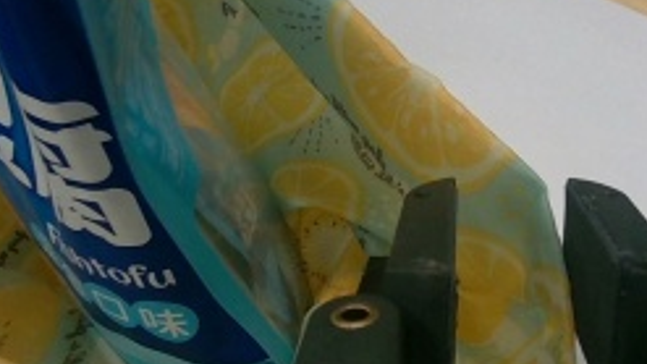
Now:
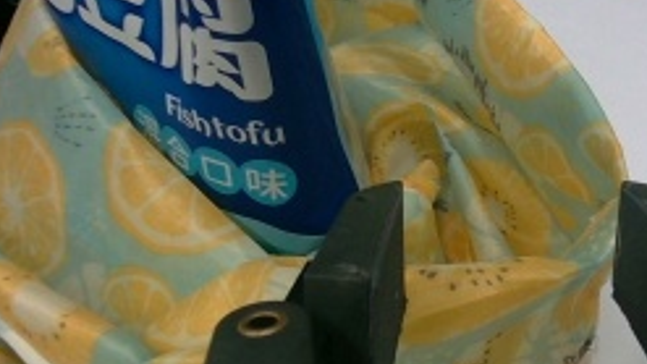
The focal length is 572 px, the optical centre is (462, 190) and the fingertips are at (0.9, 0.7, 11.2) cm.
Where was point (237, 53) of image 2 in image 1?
[98, 201]
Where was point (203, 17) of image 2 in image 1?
[53, 164]
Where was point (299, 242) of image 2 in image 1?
out of view
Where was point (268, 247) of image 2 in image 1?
out of view
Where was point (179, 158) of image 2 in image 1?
[75, 283]
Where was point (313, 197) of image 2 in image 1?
[221, 333]
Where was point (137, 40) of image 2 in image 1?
[12, 163]
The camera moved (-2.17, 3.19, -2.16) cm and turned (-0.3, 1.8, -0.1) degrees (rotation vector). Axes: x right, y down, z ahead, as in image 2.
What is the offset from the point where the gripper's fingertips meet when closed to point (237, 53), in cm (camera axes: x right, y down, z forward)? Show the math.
In image 1: (98, 201)
Lens distortion: small
Corrected for the turn = (98, 201) rotated by (0.3, -1.8, 0.1) degrees = (72, 198)
Parallax in x = 72 - 237 = -165 px
Pixels from centre = 72 - 462 = -390 px
Depth = (focal length × move right - pixels from centre × move ahead) / parallax = (572 × (-2.17) - (-390) × (-2.16)) / (-165) = (-1241.24 - 842.4) / (-165) = -2083.64 / (-165) = 12.6 cm
Right of the camera = (x - centre x) × depth / focal length = (237 - 462) × 12.6 / 572 = -5.0 cm
Down from the camera = (y - centre y) × depth / focal length = (53 - 190) × 12.6 / 572 = -3.0 cm
From the fingertips = (right, down, depth) - fingertips = (-5.0, -3.0, 12.6) - (0.9, 0.7, 11.2) = (-5.9, -3.7, 1.4) cm
If I closed now, would that point be between the fingertips? no
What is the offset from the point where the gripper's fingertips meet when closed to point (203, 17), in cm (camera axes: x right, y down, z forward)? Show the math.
In image 1: (53, 164)
Lens distortion: small
Corrected for the turn = (53, 164) rotated by (0.3, -1.8, 0.1) degrees = (25, 160)
Parallax in x = 25 - 203 = -178 px
Pixels from centre = 25 - 462 = -437 px
Depth = (focal length × move right - pixels from centre × move ahead) / parallax = (572 × (-2.17) - (-437) × (-2.16)) / (-178) = (-1241.24 - 943.92) / (-178) = -2185.16 / (-178) = 12.3 cm
Right of the camera = (x - centre x) × depth / focal length = (203 - 462) × 12.3 / 572 = -5.6 cm
Down from the camera = (y - centre y) × depth / focal length = (17 - 190) × 12.3 / 572 = -3.7 cm
From the fingertips = (right, down, depth) - fingertips = (-5.6, -3.7, 12.3) - (0.9, 0.7, 11.2) = (-6.5, -4.4, 1.1) cm
If I closed now, would that point be between the fingertips? no
